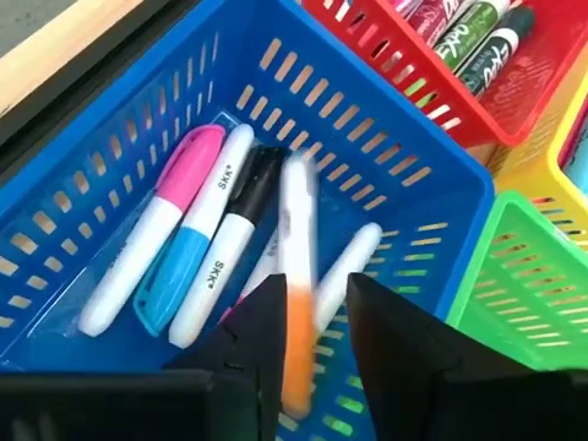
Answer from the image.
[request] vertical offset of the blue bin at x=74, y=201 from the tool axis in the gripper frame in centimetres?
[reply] Up 2.3 cm
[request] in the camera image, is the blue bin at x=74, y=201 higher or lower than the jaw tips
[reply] Higher
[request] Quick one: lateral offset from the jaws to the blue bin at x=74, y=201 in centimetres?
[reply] Left 7.0 cm
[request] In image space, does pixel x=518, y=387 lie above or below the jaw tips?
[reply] Below
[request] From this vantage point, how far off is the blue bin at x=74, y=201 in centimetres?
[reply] 11.3 cm
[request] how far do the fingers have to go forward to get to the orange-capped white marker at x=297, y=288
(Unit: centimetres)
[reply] 2.0 cm
